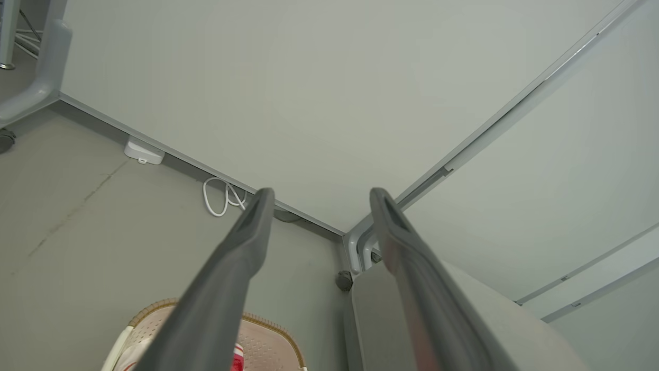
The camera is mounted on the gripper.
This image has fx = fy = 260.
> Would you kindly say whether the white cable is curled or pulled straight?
The white cable is curled in loops.
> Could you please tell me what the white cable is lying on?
The white cable is lying on the grey floor.
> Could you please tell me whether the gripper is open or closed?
The gripper is open.
> The spot located at [378, 313] vs the basket located at [268, 338]: is the first one nearer the camera? Return a boolean.
false
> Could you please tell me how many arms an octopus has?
Eight arms
> distance the basket located at [268, 338] and the point at [307, 44]
Measure in inches. Roughly is fine.
24 in
